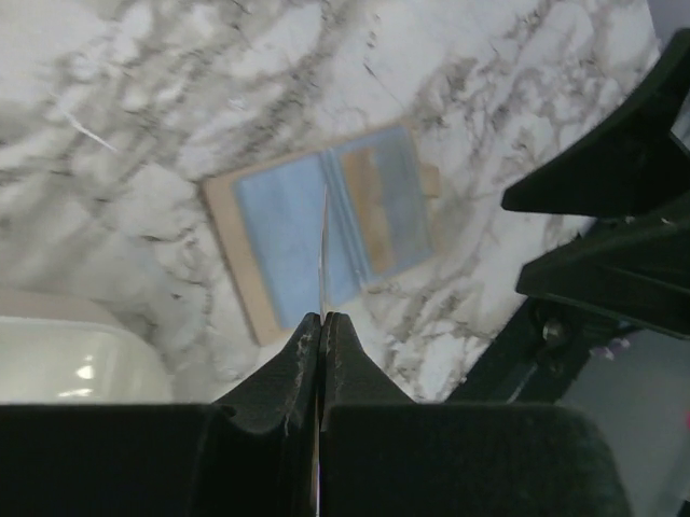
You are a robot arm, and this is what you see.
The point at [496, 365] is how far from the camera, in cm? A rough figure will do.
The depth is 42 cm.
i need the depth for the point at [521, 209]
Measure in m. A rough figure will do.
About 0.28 m.
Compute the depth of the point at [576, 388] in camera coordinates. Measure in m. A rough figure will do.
I'd say 0.49 m.
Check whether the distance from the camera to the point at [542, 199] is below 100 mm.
No.
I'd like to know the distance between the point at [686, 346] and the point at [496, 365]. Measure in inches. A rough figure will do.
It's about 16 in.
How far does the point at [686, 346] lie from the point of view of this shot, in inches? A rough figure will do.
Around 25 in.
